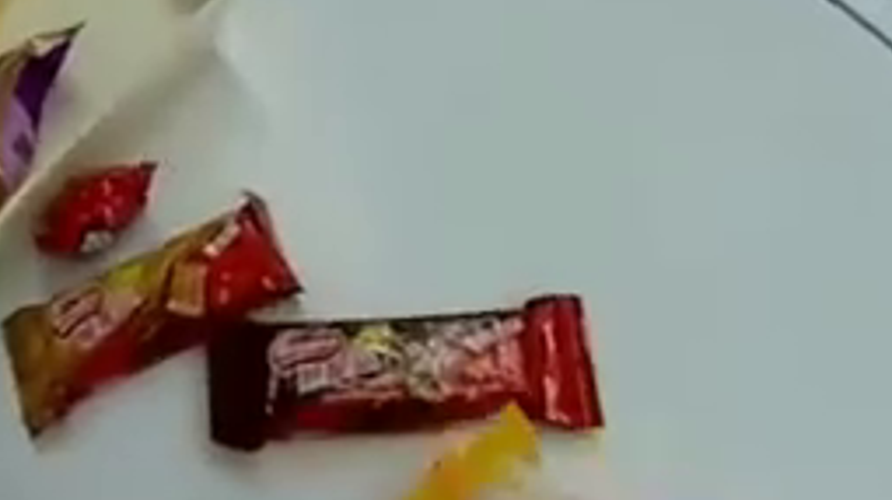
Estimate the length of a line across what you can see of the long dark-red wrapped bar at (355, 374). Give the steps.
Real size ≈ 9.7 cm
Edges: (206, 382), (594, 362)
Apparent size = √((594 − 206)² + (382 − 362)²) = 389 px
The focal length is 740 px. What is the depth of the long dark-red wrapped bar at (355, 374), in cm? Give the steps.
Depth = focal length × real size ÷ apparent size = 740 × 9.7 ÷ 389 = 18.5 cm
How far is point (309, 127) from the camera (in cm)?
23.1
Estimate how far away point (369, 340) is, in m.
0.178
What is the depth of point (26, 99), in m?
0.199
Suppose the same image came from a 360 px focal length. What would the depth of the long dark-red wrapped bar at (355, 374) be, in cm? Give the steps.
Depth = focal length × real size ÷ apparent size = 360 × 9.7 ÷ 389 = 9.0 cm
